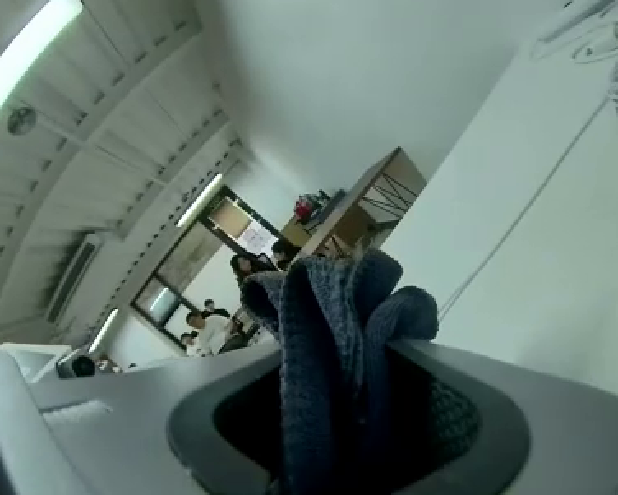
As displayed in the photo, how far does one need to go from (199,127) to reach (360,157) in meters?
2.641

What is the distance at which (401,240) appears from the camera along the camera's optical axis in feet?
1.255

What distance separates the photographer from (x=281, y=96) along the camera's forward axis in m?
1.774

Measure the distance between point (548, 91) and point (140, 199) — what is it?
4.146m

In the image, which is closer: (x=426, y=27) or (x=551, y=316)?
(x=551, y=316)

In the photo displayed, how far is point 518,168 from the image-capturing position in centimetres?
21.1

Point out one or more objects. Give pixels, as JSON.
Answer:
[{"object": "bunched dark blue cloth", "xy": [327, 448]}]

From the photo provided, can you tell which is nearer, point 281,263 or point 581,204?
point 581,204

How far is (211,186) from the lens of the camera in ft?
12.822

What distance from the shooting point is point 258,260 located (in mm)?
2979

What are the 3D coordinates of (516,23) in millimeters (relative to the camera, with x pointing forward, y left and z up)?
(371, -548, 613)

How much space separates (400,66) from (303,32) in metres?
0.593

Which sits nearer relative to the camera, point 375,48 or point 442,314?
point 442,314

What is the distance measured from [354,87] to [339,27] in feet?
1.132

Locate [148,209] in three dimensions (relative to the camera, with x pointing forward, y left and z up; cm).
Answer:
(334.2, 230.2, 48.6)

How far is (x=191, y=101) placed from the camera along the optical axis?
2.617 metres

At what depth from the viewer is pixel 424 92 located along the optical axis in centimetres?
85.3

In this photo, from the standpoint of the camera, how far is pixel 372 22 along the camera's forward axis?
0.728m
